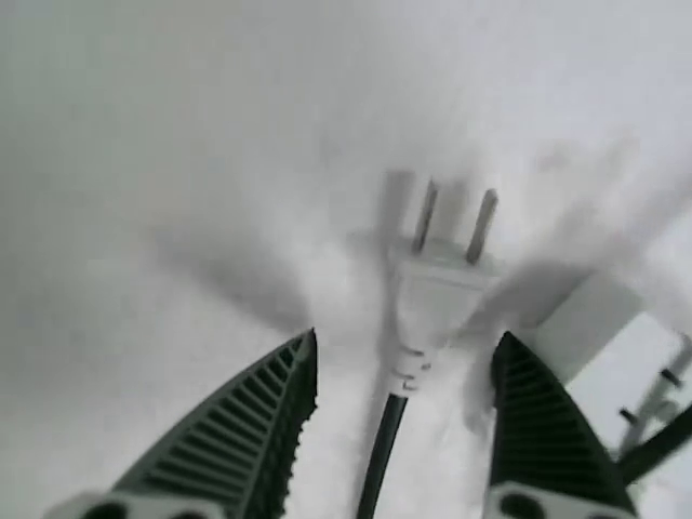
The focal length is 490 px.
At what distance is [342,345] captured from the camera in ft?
0.452

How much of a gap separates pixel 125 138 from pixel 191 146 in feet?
0.050

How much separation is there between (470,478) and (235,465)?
0.095 metres

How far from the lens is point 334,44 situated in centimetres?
10.7

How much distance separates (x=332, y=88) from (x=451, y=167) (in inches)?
1.32

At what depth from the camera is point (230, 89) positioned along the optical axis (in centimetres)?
11.1

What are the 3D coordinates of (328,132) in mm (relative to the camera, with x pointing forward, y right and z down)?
(114, -2, -29)

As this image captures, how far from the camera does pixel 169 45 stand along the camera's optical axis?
108mm

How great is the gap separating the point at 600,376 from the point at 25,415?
0.157 metres

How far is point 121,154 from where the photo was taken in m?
0.117

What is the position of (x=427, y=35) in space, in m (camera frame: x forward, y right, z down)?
(0.105, 0.020, -0.047)

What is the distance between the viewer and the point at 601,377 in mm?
113

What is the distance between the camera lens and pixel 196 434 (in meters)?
0.091

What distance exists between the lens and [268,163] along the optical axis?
0.118 metres

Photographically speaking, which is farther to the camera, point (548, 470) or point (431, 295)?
point (431, 295)

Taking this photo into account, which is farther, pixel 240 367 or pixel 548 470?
pixel 240 367

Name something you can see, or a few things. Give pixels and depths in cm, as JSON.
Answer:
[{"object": "loose two-prong plug", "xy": [439, 285], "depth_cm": 11.6}]
